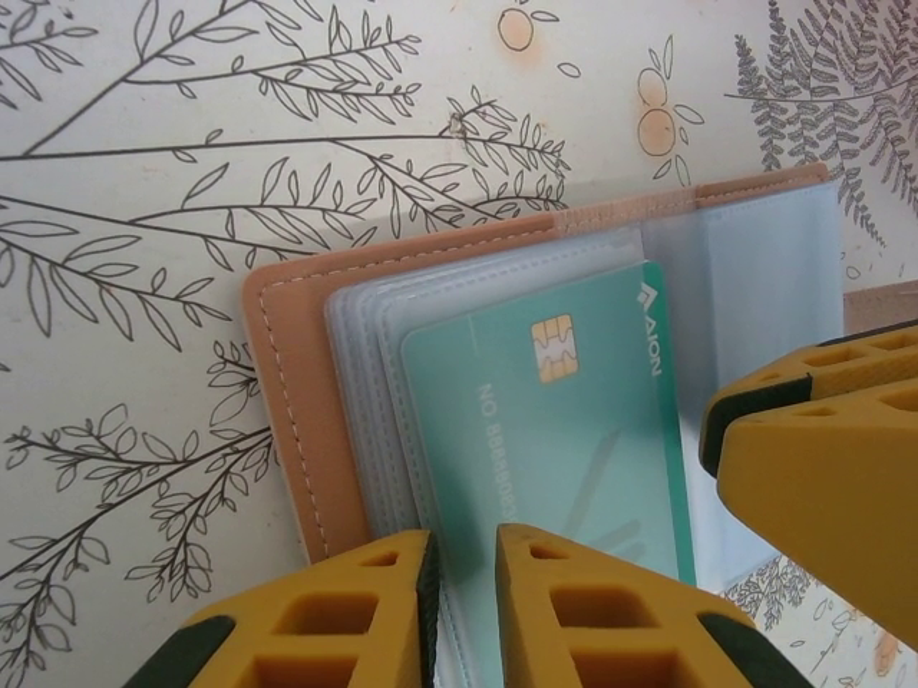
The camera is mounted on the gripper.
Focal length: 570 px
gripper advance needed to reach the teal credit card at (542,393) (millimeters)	17
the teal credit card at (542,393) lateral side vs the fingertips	right
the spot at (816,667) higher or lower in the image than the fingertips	lower
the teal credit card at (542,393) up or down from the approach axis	up
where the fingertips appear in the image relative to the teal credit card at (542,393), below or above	below
